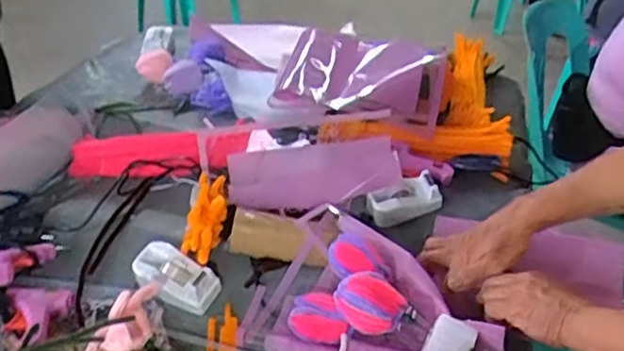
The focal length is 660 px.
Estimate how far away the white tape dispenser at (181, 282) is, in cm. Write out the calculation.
Opposite edges: (137, 254), (214, 301)
Actual size ≈ 10.8 cm
Size in the image = √((214 − 137)² + (301 − 254)²) = 90 px
Distance = focal length × actual size ÷ size in the image = 660 × 10.8 ÷ 90 = 79.2 cm
